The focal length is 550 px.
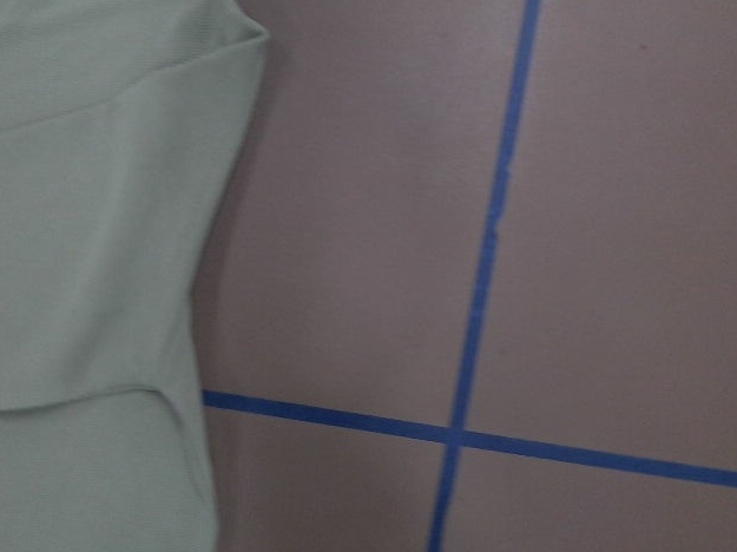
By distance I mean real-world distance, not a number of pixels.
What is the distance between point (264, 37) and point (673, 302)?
311mm

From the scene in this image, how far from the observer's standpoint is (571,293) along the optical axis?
1.133ft

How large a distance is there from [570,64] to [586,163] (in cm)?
6.5

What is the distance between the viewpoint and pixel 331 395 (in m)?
0.340

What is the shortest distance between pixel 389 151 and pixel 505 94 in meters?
0.083

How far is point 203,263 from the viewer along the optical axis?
342 millimetres

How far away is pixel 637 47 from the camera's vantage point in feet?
1.153

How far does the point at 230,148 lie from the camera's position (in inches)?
13.58

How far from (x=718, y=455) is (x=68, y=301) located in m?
0.418

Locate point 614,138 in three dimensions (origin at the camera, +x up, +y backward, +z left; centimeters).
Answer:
(8.8, -34.9, -15.8)

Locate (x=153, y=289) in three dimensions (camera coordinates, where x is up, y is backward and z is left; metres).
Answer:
(-0.008, -0.339, 0.133)

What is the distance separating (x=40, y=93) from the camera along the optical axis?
0.342m

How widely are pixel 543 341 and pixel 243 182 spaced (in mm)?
214

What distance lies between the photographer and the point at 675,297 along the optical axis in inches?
13.64

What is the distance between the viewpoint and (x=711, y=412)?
34.5cm

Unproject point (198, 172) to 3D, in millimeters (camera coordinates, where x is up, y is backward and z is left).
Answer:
(65, -344, 107)

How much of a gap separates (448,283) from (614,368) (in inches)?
4.66

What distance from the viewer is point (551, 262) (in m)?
0.346
